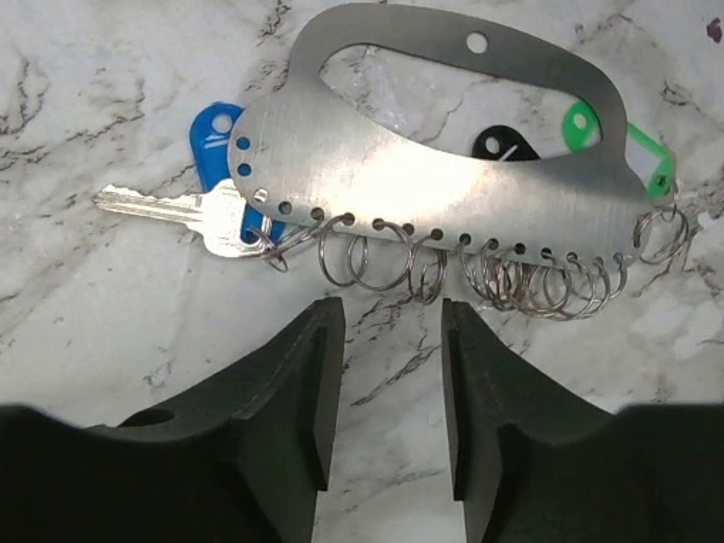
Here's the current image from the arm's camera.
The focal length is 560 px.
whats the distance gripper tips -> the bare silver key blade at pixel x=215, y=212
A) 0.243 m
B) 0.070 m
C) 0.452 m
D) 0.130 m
B) 0.070 m
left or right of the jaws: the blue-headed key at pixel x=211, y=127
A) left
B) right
A) left
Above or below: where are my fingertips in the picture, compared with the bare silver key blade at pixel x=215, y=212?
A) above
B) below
B) below
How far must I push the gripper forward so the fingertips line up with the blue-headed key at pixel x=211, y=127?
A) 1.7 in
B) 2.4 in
B) 2.4 in
